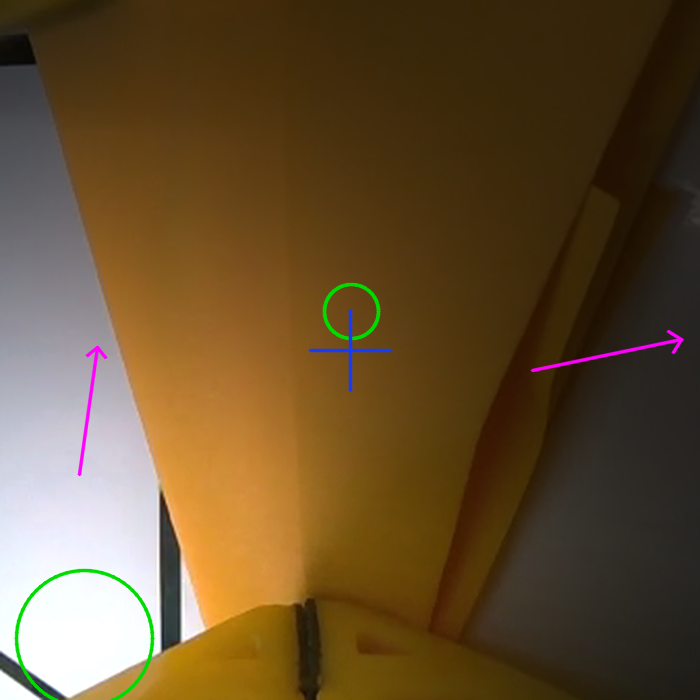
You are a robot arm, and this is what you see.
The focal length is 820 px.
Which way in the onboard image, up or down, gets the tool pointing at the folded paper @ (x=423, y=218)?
up
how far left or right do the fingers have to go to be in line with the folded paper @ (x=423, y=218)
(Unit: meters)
0.009 right
